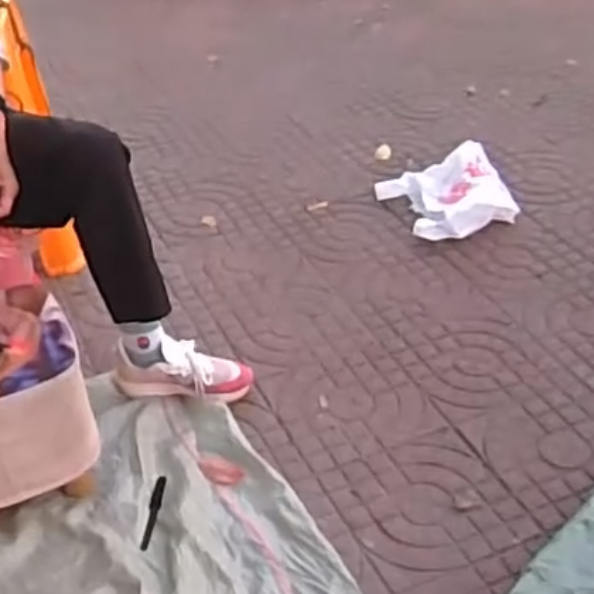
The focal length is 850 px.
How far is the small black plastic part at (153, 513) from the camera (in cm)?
125.3
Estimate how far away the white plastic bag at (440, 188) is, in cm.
177.6
